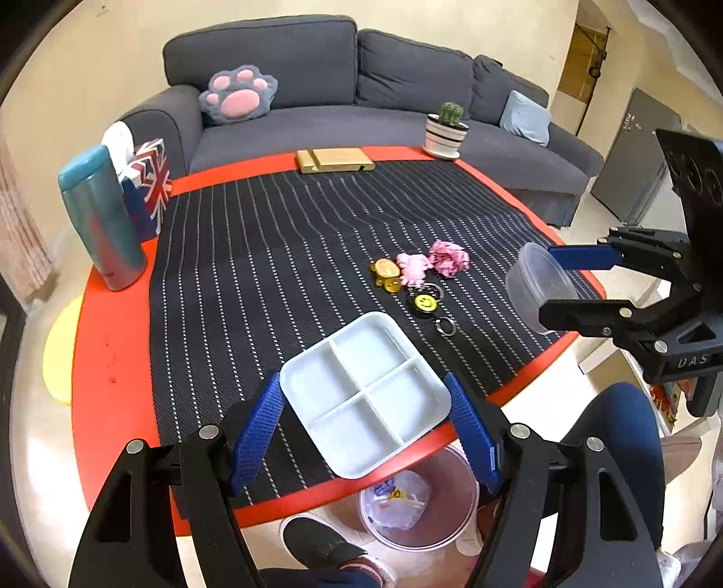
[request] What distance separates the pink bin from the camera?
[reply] around 50.4 cm
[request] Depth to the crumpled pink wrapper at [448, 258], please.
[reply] around 28.5 cm
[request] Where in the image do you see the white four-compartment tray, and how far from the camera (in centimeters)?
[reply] [364, 392], 10.9 cm
